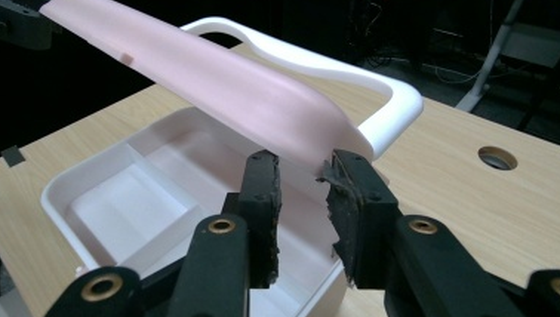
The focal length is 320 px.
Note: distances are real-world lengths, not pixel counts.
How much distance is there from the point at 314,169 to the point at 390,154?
385 millimetres

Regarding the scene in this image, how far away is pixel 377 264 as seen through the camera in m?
0.08

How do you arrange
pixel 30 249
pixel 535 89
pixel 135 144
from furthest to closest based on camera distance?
pixel 535 89 → pixel 30 249 → pixel 135 144

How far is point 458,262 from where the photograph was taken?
5.9 centimetres

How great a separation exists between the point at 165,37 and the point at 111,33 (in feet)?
0.12

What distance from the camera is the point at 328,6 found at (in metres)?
1.55

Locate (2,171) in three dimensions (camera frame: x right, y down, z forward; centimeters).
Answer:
(-38.3, 1.7, 43.6)

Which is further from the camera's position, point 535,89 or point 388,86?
point 535,89

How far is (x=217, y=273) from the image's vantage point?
0.06m

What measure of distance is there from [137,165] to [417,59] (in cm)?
161.8

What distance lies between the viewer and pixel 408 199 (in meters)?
0.40

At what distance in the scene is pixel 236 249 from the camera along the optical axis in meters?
0.06

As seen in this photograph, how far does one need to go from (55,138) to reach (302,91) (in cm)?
52.4

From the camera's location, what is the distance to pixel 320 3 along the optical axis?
155.1 cm

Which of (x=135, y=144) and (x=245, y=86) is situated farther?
(x=135, y=144)

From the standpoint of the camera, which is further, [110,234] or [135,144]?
[135,144]

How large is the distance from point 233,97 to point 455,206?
36.8cm

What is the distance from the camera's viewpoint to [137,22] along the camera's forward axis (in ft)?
0.54

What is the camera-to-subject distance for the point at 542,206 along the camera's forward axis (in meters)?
0.39

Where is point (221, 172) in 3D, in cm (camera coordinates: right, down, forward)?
(-5.4, 1.3, 29.7)

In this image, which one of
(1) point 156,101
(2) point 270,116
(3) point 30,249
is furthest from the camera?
(1) point 156,101

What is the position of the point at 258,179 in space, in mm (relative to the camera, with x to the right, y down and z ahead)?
(-6, 6, 85)

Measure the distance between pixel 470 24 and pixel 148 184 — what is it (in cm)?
206.8
